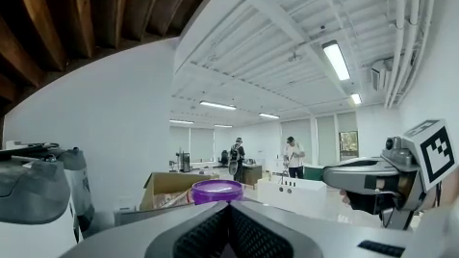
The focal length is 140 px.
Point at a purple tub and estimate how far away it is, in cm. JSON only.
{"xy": [216, 189], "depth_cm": 42.6}
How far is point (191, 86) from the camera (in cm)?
343.3
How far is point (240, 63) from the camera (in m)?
2.511
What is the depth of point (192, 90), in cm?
372.8
